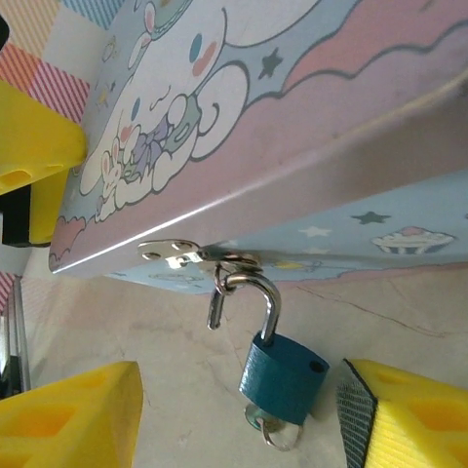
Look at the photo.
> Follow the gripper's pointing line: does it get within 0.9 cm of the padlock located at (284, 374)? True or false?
false
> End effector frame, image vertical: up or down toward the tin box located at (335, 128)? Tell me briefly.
The gripper should go up.
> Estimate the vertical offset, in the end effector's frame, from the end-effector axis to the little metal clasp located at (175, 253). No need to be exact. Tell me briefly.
Shift 2 cm up.
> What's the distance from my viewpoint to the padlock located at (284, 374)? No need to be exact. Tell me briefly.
About 12 cm.
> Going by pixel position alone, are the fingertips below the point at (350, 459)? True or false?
False.
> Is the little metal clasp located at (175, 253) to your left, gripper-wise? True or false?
true
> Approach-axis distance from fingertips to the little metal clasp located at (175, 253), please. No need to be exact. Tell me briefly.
Something like 2 cm.
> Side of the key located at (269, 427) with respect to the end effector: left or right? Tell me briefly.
Should be right.
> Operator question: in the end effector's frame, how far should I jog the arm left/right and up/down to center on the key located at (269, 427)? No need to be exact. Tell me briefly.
Move the gripper 1 cm right and 5 cm down.
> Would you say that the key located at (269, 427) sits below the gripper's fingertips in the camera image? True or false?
True.
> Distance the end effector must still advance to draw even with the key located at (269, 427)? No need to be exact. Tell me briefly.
Around 2 cm forward.
